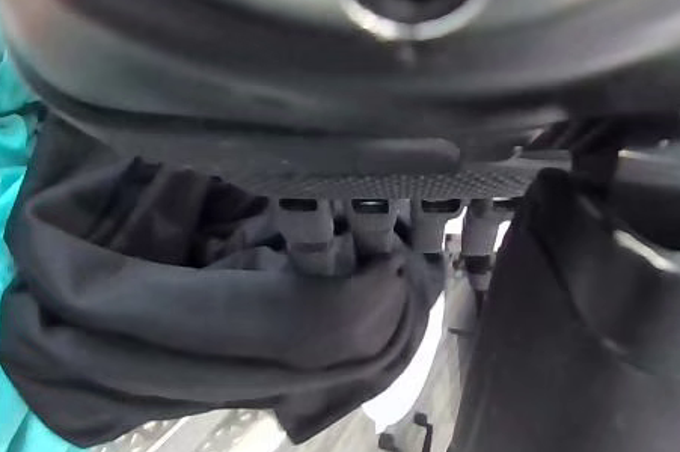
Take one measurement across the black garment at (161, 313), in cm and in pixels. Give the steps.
Real size ≈ 13.6 cm
Edges: (17, 265), (384, 388)
Size in pixels = √((384 − 17)² + (388 − 265)²) = 387 px
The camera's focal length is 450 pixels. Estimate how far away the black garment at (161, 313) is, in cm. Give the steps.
Depth = focal length × real size ÷ size in pixels = 450 × 13.6 ÷ 387 = 15.8 cm
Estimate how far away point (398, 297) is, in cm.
15.5
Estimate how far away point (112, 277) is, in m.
0.15
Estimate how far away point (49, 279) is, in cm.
14.9
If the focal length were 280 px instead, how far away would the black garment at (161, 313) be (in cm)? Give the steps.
Depth = focal length × real size ÷ size in pixels = 280 × 13.6 ÷ 387 = 9.8 cm
